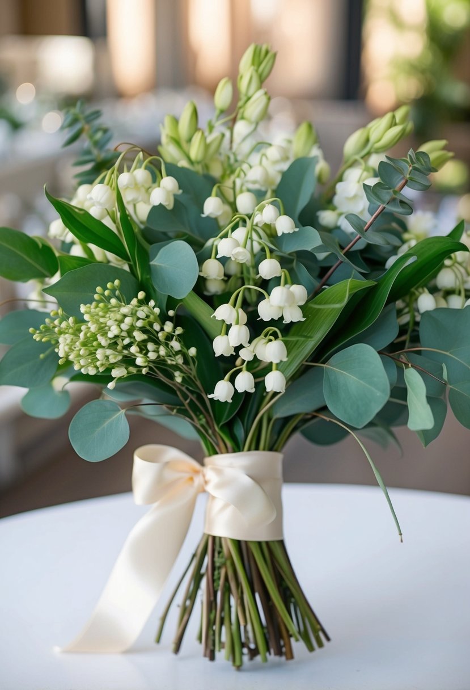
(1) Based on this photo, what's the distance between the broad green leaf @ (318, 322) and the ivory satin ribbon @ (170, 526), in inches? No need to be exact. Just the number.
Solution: 7
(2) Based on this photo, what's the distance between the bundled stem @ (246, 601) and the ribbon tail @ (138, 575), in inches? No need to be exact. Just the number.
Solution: 3
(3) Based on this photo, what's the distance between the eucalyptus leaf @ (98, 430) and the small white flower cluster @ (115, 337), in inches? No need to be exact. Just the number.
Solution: 2
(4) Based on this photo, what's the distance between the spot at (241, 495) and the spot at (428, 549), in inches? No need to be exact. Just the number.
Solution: 9
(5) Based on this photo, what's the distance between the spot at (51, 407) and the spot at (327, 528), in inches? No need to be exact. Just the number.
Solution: 10
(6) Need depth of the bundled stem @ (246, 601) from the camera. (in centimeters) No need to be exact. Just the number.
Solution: 76
